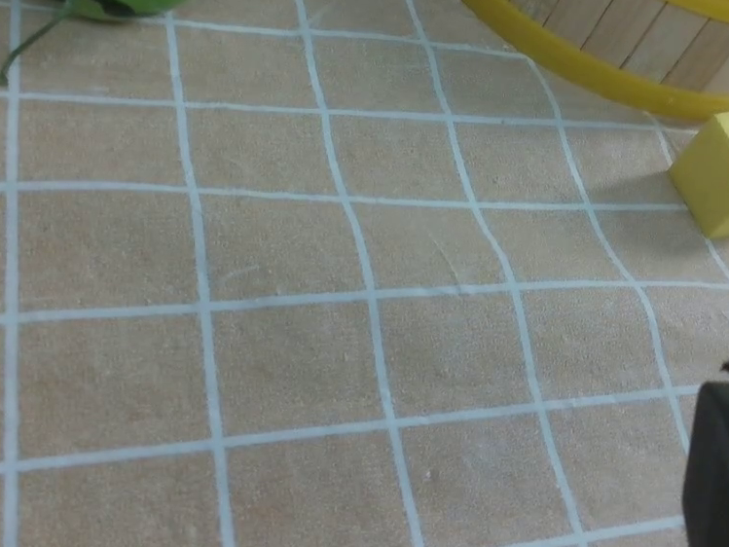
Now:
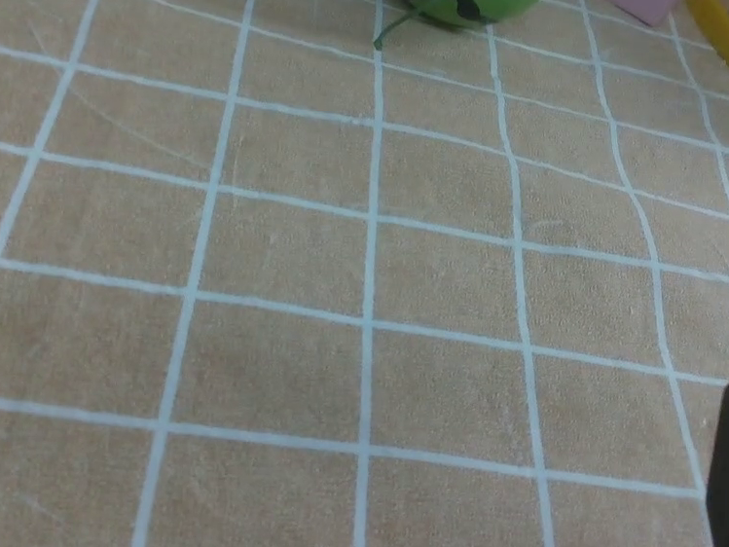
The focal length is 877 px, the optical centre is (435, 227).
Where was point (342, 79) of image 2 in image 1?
out of view
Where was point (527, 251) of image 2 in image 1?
[216, 314]
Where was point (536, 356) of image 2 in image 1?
[230, 451]
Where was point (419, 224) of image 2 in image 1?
[77, 312]
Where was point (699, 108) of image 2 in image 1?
[427, 68]
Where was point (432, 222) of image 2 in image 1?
[94, 305]
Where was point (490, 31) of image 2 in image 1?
[167, 14]
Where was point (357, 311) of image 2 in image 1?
out of view
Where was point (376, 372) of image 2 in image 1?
[21, 534]
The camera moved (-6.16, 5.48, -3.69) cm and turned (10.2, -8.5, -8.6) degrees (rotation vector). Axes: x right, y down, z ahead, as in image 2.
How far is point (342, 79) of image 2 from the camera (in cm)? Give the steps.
Same point in image 1: out of view, so can't triangulate
Depth ≈ 31.5 cm
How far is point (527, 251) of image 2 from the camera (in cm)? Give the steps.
Same point in image 1: (216, 314)
Lens distortion: small
With the camera's turn undone = (216, 314) rotated by (-10.2, 8.5, 8.6) degrees = (323, 447)
Disparity in x = 323 − 527 = -204 px
Pixels from centre = 323 − 435 = -112 px
Depth = (focal length × move right − pixels from centre × move ahead) / disparity = (877 × (-6.16) − (-112) × (-3.69)) / (-204) = (-5402.32 − 413.28) / (-204) = -5815.6 / (-204) = 28.5 cm
